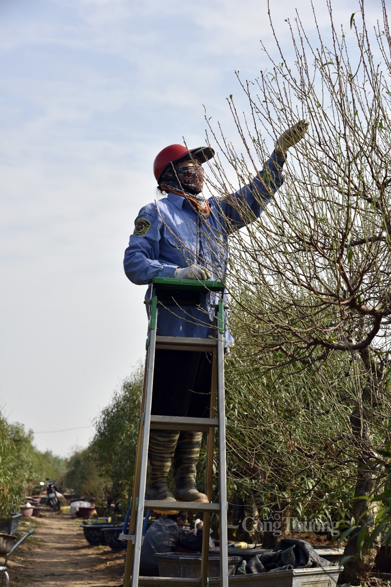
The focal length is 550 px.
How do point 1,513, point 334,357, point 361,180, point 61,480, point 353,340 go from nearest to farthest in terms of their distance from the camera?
point 361,180, point 353,340, point 334,357, point 1,513, point 61,480

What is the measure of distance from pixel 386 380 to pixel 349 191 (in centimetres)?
178

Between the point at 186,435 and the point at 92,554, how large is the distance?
1410cm

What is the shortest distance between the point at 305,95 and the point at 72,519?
108 feet

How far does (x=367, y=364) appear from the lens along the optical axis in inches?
184

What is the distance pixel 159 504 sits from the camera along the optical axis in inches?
99.7

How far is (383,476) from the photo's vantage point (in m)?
2.77

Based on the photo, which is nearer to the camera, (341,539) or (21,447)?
(341,539)

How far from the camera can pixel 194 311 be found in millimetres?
3502

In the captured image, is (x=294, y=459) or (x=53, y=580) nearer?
(x=294, y=459)

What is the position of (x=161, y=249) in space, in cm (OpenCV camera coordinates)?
(-21, -28, 353)

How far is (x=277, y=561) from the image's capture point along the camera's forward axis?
4.51m

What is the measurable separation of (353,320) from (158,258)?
1350 millimetres

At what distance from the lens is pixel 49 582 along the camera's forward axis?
35.9 feet

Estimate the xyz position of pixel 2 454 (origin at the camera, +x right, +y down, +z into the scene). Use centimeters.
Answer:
(-439, 366, 1259)

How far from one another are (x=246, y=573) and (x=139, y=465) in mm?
2031

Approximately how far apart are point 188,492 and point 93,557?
13.4 m

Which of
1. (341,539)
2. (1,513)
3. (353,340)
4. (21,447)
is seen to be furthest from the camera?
(21,447)

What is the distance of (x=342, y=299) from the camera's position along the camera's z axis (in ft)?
11.0

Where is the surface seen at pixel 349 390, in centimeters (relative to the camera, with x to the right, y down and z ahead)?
(123, 78, 443)

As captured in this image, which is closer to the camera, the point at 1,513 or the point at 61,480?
the point at 1,513

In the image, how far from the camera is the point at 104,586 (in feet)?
31.4

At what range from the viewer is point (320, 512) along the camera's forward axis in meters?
6.39
